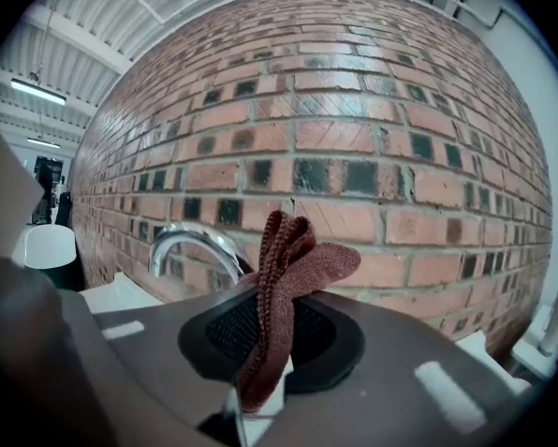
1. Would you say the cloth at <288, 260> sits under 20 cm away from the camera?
Yes.
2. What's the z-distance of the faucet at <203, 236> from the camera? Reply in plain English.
I'd say 12.0 cm.
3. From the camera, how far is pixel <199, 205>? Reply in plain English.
22.3 cm, roughly.
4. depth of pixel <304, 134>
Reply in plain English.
It's 18.1 cm away.
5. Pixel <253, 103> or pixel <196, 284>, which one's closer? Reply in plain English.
Pixel <253, 103> is the nearer one.
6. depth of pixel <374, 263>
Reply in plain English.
It's about 16.8 cm away.
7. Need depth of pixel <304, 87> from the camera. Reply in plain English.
I'd say 17.6 cm.
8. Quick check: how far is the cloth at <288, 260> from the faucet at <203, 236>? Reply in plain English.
Roughly 8.1 cm in a straight line.
